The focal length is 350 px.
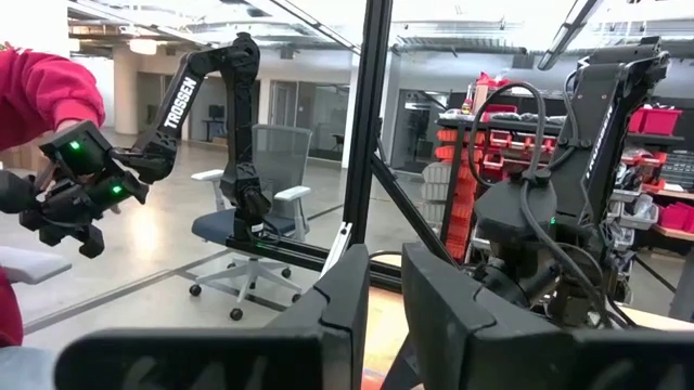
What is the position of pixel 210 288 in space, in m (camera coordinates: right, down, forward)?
(-0.866, 0.580, 2.194)

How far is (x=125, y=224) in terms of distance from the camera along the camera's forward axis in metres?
3.153

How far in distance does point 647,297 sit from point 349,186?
3.081 metres

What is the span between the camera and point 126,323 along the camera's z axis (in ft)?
5.803

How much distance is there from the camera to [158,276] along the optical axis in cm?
228.3

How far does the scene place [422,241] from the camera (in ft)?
1.933

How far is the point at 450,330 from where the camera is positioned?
0.067 metres

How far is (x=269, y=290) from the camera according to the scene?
2229 millimetres

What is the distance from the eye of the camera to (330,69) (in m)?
5.059

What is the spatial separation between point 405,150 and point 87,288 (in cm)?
415.3

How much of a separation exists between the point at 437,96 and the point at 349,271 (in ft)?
17.424

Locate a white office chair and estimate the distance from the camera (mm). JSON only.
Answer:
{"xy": [252, 270], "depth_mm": 2196}

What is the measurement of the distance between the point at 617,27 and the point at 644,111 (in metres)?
2.838

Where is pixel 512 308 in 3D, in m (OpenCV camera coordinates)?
(0.030, 0.021, 0.065)

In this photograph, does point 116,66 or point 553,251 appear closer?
point 553,251

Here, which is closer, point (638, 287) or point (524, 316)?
point (524, 316)

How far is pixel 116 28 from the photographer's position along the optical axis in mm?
5036

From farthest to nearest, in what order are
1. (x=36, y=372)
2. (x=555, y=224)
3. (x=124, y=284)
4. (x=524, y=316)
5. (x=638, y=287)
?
(x=638, y=287), (x=124, y=284), (x=36, y=372), (x=555, y=224), (x=524, y=316)
